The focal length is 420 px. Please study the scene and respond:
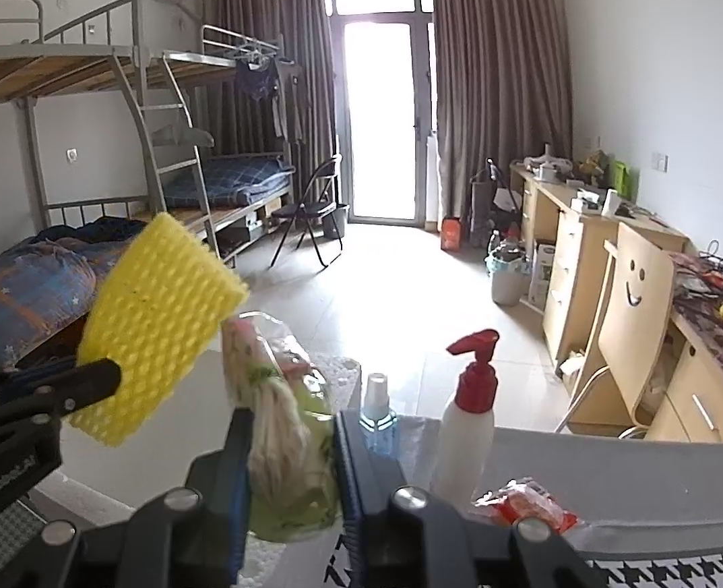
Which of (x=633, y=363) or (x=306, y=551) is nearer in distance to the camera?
(x=306, y=551)

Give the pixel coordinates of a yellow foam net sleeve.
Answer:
(158, 328)

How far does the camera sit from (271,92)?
275.6 centimetres

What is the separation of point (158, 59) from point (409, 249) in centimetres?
232.0

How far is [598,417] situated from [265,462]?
1.63 m

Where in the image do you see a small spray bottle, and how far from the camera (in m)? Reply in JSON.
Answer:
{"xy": [376, 420], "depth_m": 0.332}

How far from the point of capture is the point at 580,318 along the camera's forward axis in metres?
1.65

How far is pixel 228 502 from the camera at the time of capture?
71mm

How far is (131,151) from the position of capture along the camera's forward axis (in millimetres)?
2789

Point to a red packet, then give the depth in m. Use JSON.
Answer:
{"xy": [527, 503], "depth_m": 0.319}

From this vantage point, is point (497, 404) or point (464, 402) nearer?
point (464, 402)

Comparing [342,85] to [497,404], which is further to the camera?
[342,85]

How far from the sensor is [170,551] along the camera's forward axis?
5.5 centimetres

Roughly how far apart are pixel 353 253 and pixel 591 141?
6.903 feet

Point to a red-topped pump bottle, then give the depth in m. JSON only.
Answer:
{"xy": [469, 422], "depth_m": 0.256}

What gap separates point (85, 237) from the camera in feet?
5.56

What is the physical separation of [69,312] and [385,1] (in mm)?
3612

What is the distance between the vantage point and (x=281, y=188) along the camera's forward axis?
3431mm

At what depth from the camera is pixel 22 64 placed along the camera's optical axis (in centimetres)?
99.4

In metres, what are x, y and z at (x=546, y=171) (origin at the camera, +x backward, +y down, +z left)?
(-2.327, -0.760, -1.180)

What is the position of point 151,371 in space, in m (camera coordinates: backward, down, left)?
(-0.173, 0.036, 0.098)
